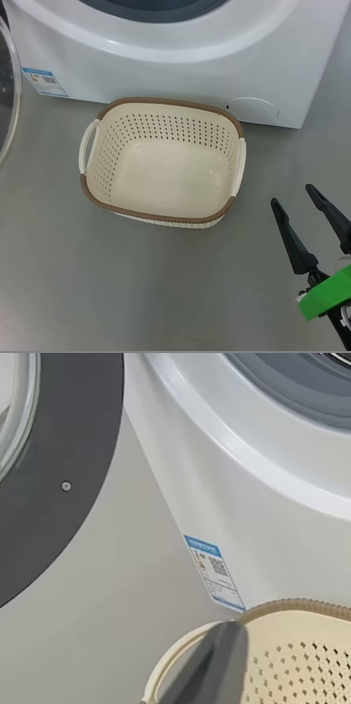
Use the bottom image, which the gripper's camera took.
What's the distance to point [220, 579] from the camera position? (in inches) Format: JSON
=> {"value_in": 28.2}
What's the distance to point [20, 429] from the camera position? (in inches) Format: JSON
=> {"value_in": 20.3}
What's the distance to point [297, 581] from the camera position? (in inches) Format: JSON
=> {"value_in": 22.9}
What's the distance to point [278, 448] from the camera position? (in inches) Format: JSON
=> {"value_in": 20.1}
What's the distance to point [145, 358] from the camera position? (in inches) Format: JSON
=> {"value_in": 21.9}
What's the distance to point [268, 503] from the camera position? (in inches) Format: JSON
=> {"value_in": 21.3}
